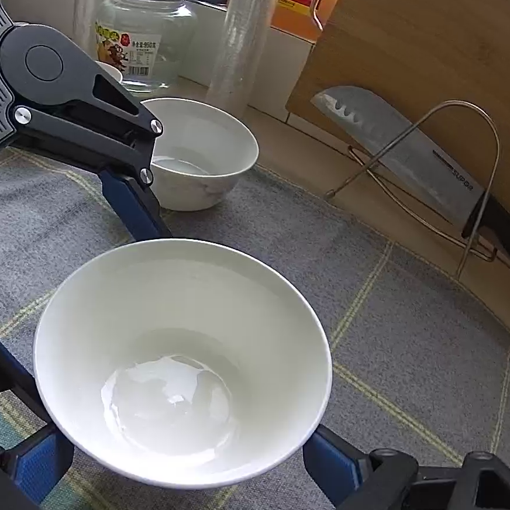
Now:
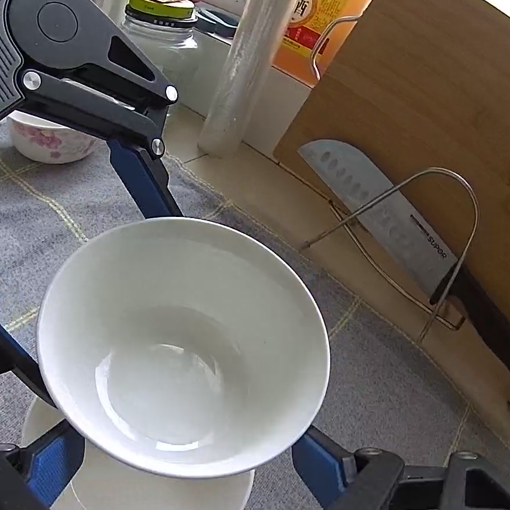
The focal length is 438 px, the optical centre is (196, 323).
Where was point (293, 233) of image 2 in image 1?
[316, 184]
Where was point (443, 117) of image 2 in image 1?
[449, 54]
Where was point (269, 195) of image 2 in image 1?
[284, 151]
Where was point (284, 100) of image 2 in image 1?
[286, 57]
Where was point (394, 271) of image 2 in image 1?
[418, 213]
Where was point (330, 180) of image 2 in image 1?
[348, 126]
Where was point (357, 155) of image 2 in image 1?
[371, 98]
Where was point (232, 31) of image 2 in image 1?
out of view
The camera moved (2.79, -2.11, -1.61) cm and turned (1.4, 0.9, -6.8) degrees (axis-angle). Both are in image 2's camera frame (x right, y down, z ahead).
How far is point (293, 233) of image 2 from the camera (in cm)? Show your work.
Match in image 1: (316, 184)
Lens distortion: too large to triangulate
Estimated depth ≈ 41.0 cm
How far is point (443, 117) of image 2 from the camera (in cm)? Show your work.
Match in image 1: (449, 54)
Lens distortion: too large to triangulate
Estimated depth ≈ 30.1 cm
